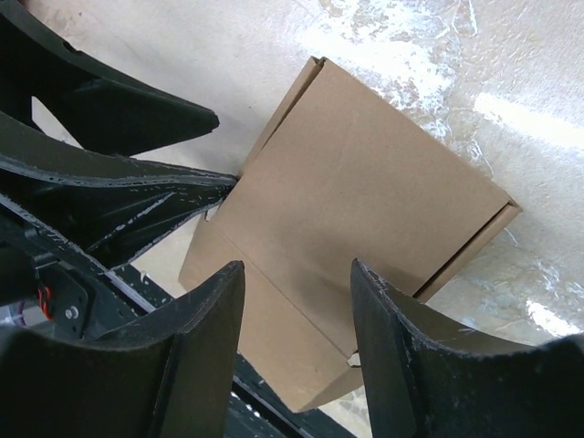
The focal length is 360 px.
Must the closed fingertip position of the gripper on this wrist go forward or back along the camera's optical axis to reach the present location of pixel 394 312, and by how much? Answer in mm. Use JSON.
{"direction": "back", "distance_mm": 60}

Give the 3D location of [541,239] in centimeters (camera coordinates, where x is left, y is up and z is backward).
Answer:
(-13.0, -0.8, -19.1)

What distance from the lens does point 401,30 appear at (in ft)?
0.672

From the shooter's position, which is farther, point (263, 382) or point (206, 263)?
point (263, 382)

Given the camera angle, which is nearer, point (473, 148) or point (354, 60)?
point (473, 148)

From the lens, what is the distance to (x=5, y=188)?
12.3 cm

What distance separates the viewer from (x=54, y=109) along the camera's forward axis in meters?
0.177

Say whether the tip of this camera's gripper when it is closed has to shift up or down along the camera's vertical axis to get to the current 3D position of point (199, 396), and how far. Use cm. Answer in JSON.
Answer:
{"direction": "down", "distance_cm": 2.2}

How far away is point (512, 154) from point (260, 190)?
0.136 m

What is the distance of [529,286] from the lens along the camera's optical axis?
0.647ft

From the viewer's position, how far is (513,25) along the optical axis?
0.181 meters

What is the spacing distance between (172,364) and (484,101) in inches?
7.85

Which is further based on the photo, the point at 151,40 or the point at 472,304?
the point at 151,40

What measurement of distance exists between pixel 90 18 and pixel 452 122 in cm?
32.0

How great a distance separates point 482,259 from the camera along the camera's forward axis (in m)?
0.206

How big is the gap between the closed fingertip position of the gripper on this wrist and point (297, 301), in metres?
0.038

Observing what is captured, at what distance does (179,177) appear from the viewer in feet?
0.547

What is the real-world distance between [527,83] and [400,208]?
0.331 feet

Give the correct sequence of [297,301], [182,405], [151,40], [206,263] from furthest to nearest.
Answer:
[151,40] > [206,263] > [297,301] > [182,405]

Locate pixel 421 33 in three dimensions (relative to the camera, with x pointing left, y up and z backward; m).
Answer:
(-0.069, 0.108, -0.201)

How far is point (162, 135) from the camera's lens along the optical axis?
0.212 m

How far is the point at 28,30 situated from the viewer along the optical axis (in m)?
0.149

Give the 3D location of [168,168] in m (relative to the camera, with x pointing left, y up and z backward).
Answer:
(0.060, 0.026, -0.165)

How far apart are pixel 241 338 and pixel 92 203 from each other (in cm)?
10.5

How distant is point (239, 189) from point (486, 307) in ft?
0.518

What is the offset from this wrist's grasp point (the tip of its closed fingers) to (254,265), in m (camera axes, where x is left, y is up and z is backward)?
(0.022, -0.004, -0.039)

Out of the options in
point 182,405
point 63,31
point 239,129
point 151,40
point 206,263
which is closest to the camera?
point 182,405
